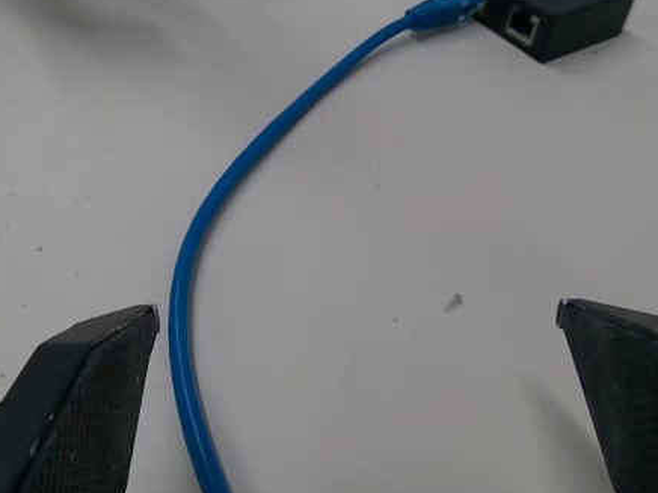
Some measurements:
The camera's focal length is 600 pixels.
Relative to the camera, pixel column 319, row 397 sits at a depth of 13.2 cm.
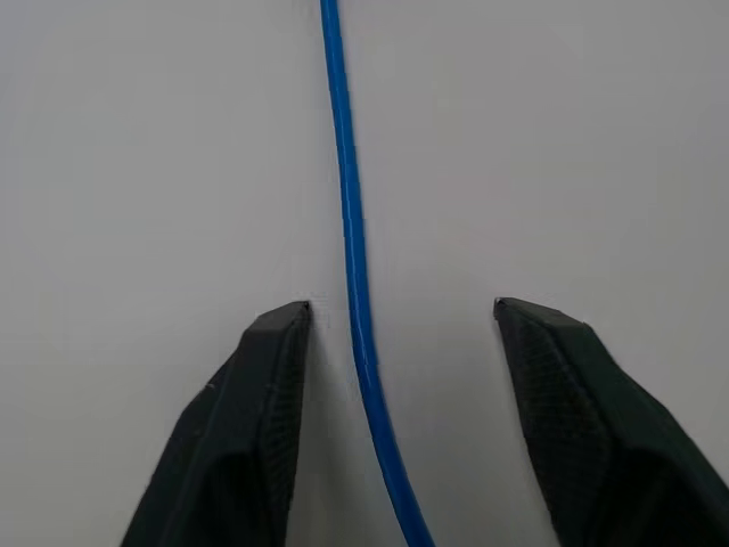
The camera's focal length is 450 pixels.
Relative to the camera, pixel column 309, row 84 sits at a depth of 12.6 cm.
